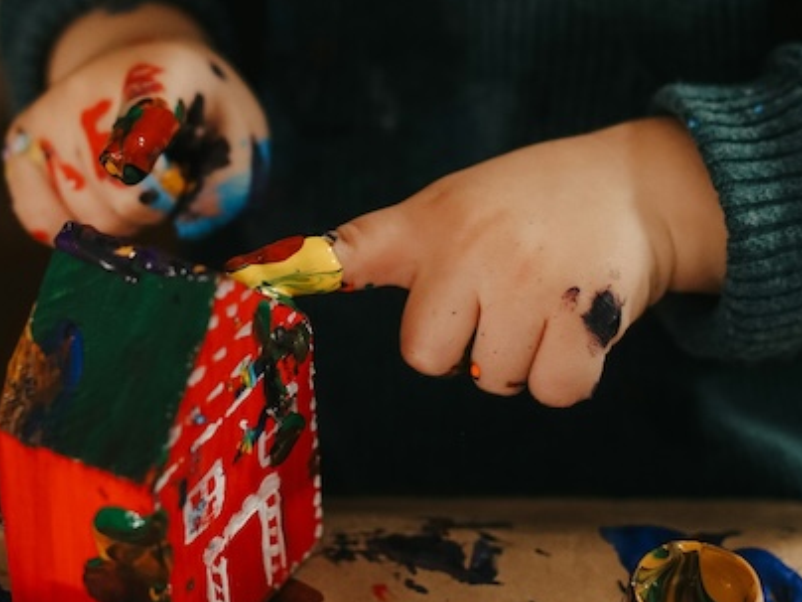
> Of the ribbed knit cuff near <761, 219> and the cardboard toy house near <153, 459>, is the latter farther from the camera? (Y/N)
N.
> Along the viewing direction, how far away is the spot at <294, 255>? (in mm) Just the number.
543
> What's the as-the-crow-flies distance from the ribbed knit cuff near <761, 219> to the cardboard toy house near <153, 459>? (in mm) Just the number.
183
> Say the depth of the spot at <711, 336>. (in mm) Just the number.
622
> Depth reading at the spot at <576, 104>? (in mm) Just the number.
701
> Compute the depth of the spot at <741, 342> in camera coordinates. (in mm) Just the number.
613
> Tell me how far it is between the spot at <576, 104> and the spot at <294, 255>. (in mm) Just the number.
186
